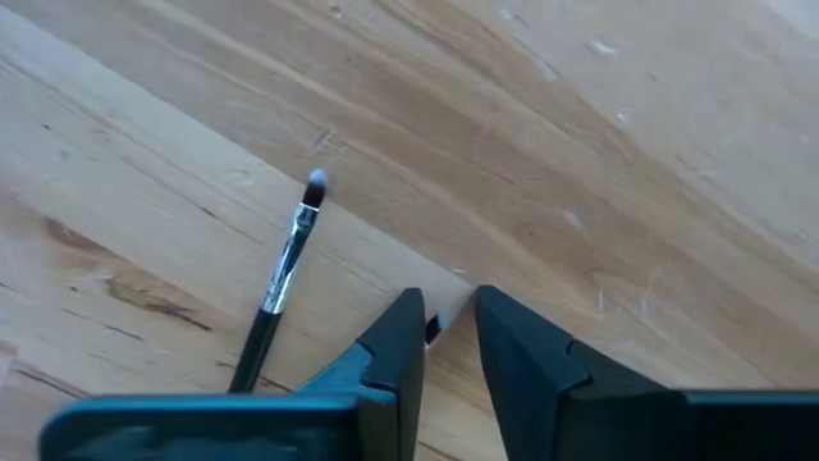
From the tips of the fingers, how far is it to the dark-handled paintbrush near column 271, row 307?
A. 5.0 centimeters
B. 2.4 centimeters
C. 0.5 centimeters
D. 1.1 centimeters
A. 5.0 centimeters
